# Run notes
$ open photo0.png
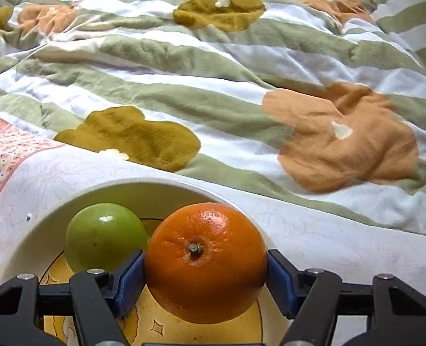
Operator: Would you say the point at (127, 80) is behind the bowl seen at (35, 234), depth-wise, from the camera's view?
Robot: Yes
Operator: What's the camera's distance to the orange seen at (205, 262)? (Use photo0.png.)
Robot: 4.6 in
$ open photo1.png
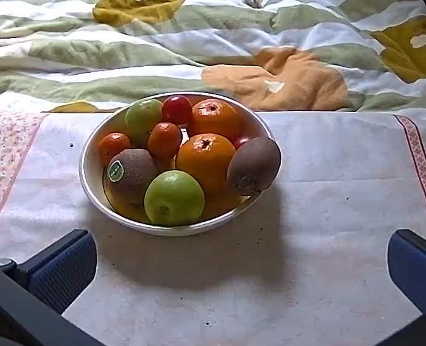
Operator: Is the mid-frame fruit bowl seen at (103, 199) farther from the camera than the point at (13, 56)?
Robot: No
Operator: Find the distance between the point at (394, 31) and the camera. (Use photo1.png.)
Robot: 39.2 in
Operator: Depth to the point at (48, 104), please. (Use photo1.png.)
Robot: 35.3 in
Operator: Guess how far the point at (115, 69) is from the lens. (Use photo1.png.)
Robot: 38.0 in
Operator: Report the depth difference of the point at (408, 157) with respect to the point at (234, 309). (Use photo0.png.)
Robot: 13.3 in
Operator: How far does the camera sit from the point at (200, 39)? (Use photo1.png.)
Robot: 38.3 in
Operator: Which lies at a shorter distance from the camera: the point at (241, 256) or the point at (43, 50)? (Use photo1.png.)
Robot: The point at (241, 256)
